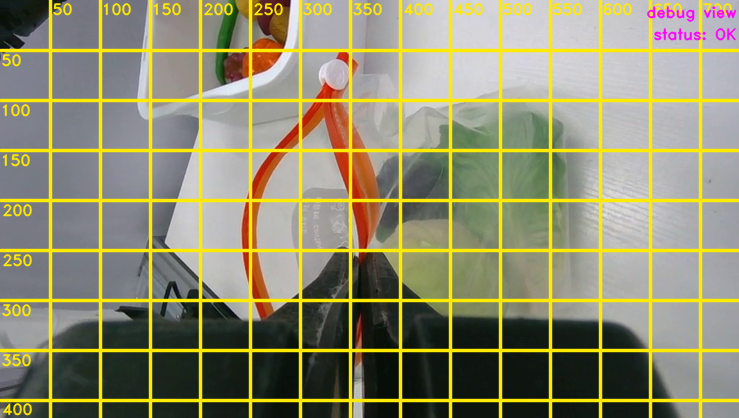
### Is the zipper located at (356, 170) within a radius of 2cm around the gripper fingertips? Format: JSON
{"estimate": false}

